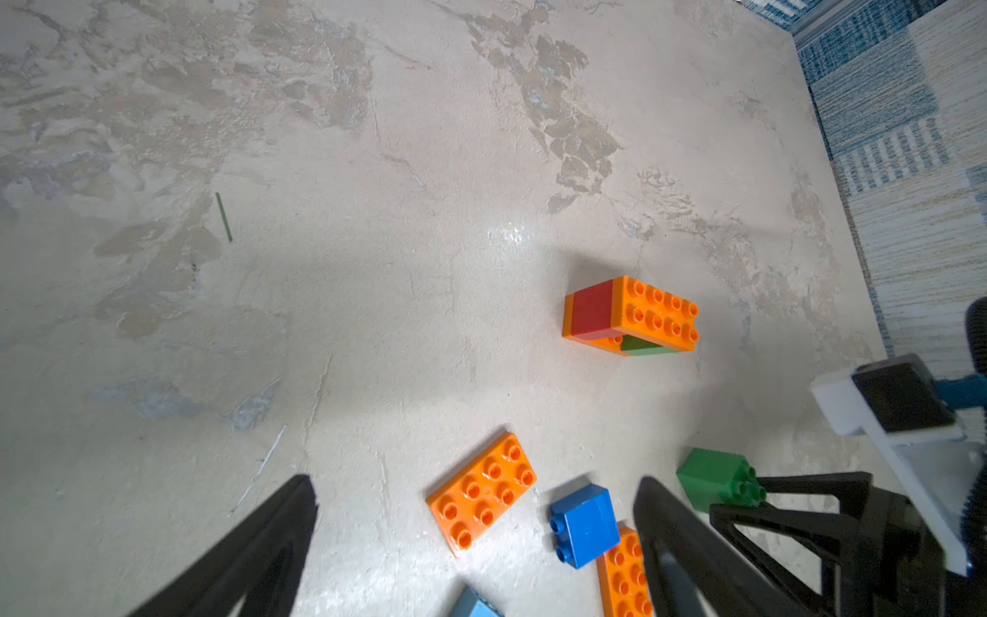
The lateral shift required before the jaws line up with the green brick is 17.1 cm to the right.
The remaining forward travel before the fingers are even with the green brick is 10.6 cm.
